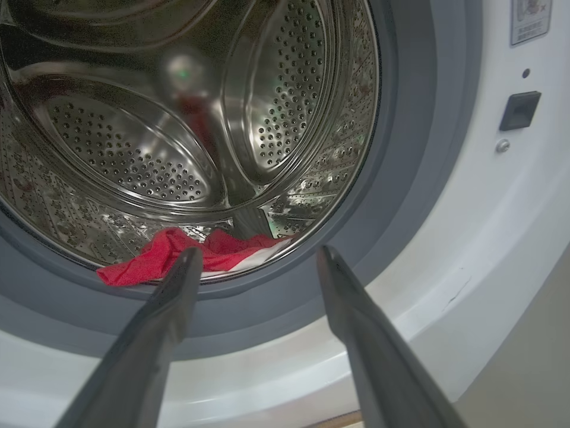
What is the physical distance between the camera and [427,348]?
0.266m

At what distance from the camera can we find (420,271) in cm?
21.3

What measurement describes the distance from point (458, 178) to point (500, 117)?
0.037m

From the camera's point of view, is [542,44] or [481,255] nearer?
[542,44]

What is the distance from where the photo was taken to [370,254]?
210 millimetres

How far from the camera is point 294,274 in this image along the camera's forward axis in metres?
0.267

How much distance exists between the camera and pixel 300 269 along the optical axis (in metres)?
0.269

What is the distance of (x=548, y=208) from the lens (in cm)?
19.3

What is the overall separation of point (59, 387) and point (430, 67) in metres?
0.293

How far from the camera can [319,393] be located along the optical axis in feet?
0.892

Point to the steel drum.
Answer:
(146, 137)

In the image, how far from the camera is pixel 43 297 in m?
0.194

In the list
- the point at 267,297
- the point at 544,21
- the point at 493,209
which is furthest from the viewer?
the point at 267,297

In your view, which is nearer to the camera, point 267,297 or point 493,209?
point 493,209

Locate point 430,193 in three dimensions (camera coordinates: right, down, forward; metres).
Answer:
(0.081, -0.012, 0.169)

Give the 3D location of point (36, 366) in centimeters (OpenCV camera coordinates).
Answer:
(-16.2, 10.0, 17.1)

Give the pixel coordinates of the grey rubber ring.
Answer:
(400, 178)

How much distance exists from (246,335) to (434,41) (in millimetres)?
224

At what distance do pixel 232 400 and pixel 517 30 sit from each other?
0.313 m
